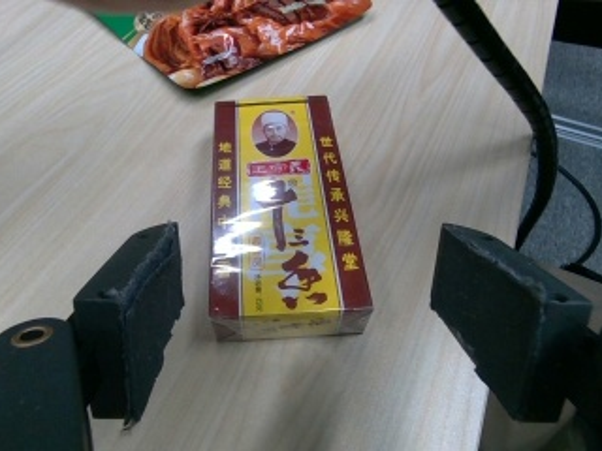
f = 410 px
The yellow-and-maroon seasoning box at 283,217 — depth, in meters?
0.168 m.

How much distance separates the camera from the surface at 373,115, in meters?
0.241 m.

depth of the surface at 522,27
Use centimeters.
30.4 cm.

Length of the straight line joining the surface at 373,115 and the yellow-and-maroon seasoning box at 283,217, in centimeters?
10.8 cm.

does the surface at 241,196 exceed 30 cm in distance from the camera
No.

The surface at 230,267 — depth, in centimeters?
15.3 cm.

